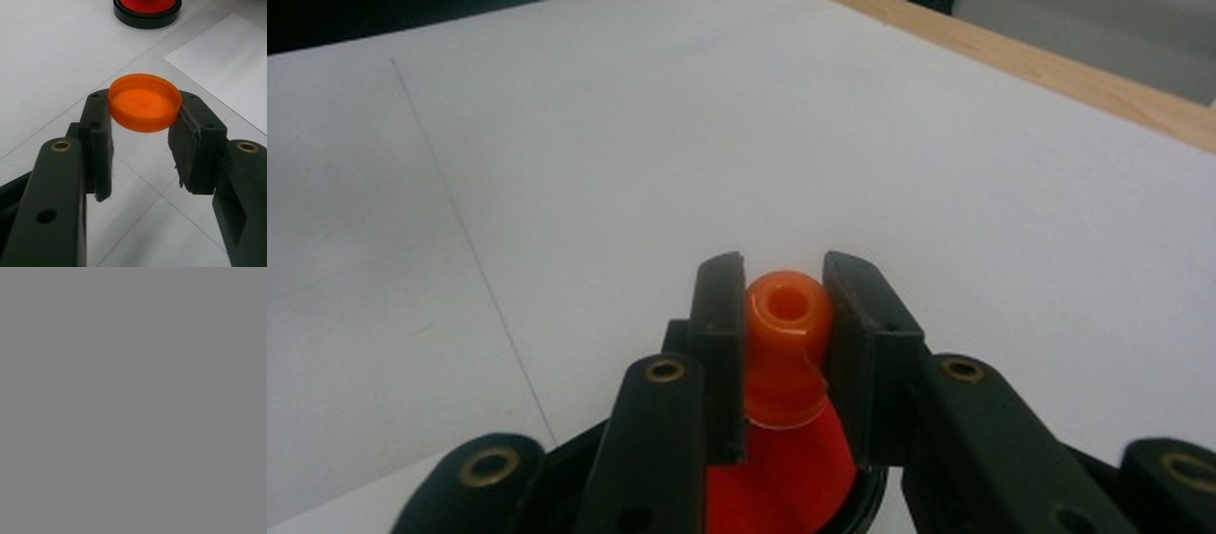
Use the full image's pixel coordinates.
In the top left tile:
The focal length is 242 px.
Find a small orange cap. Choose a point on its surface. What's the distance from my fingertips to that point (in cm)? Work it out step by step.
Where the fingertips would meet: pixel (135, 123), depth ≈ 10.8 cm
Small orange cap: pixel (144, 102), depth ≈ 10.5 cm
Forward = object depth − fingertip depth = 10.5 − 10.8 = -0.3 cm
Right of the fingertips ≈ 0.4 cm
Down from the fingertips ≈ -0.9 cm
Total distance = √(forward² + right² + down²) = √((-0.3)² + 0.4² + (-0.9)²) = 1.0 cm
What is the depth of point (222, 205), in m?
0.08
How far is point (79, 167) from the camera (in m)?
0.07
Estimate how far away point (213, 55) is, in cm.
21.6
